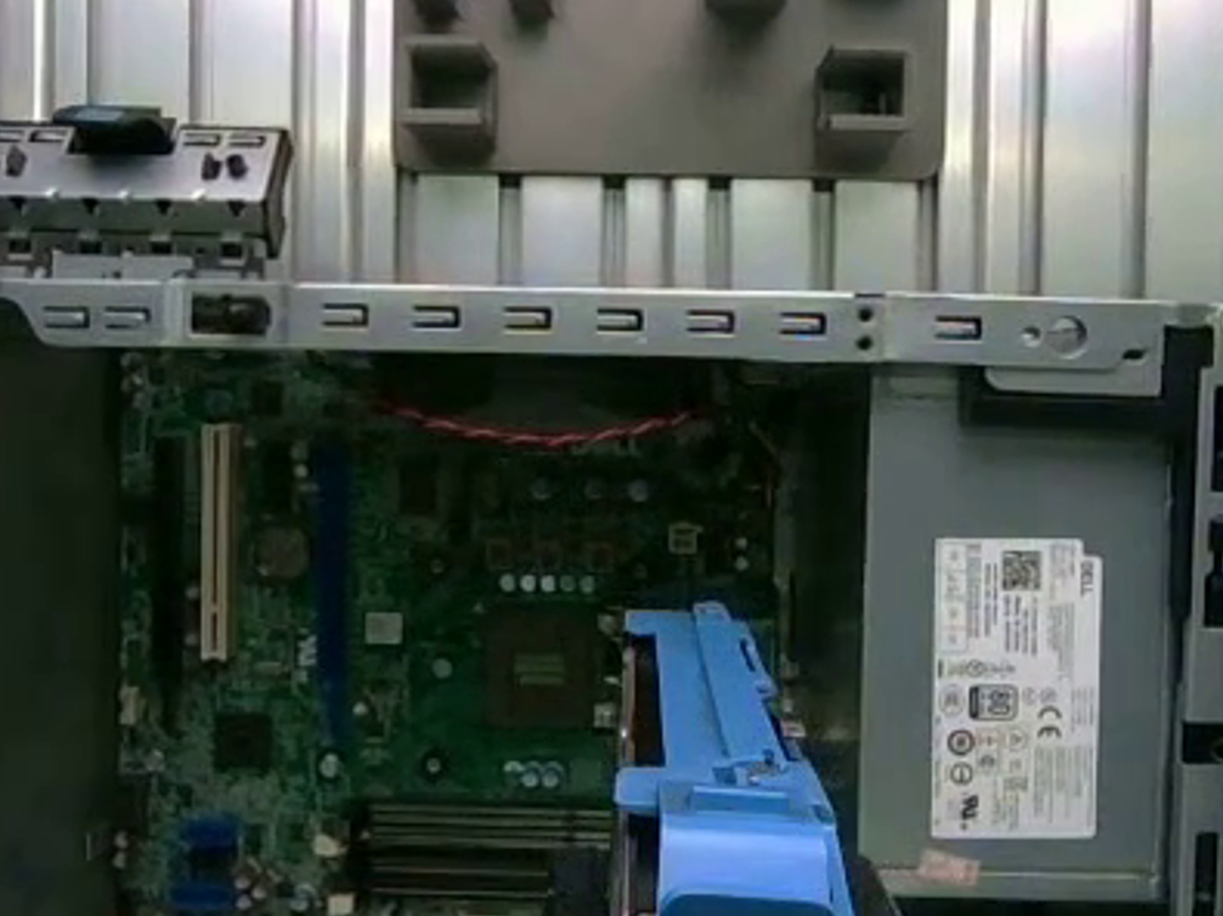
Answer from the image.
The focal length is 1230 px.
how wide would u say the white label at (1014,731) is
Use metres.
About 0.041 metres.

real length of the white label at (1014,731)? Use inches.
About 3.0 inches, I think.

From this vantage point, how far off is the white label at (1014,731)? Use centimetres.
31.4 centimetres.

